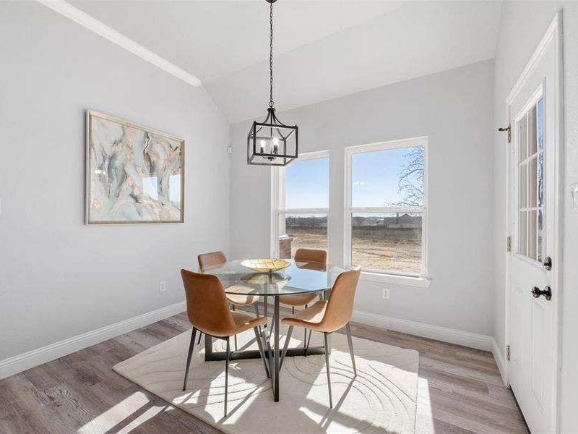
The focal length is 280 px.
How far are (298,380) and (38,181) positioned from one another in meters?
2.64

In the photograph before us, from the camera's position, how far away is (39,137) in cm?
220

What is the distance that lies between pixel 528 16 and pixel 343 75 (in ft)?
5.57

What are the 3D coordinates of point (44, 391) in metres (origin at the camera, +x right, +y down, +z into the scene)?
(-1.74, 1.24, 1.87)

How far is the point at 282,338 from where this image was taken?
2738mm

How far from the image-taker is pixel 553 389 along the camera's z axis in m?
1.28

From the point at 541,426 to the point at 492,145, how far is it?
2.14m

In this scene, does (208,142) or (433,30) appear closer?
(433,30)

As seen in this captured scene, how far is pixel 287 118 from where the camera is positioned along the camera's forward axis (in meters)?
3.76

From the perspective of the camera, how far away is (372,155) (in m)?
3.29

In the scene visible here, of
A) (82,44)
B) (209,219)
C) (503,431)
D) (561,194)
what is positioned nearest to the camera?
(561,194)

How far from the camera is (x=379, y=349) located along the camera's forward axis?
2582 millimetres

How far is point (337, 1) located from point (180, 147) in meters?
2.28

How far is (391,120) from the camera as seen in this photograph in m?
3.08

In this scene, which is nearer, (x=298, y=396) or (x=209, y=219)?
(x=298, y=396)

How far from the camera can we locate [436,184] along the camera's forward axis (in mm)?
2869

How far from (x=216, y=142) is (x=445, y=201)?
3.02 m

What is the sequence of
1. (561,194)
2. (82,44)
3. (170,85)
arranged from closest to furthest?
(561,194)
(82,44)
(170,85)

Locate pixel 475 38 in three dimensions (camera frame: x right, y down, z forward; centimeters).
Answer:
(163, -157, 252)

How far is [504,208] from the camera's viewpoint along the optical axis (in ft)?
7.33

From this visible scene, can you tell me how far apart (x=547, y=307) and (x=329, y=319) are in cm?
112

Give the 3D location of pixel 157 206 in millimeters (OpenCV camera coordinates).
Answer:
(-1543, -122, 3149)
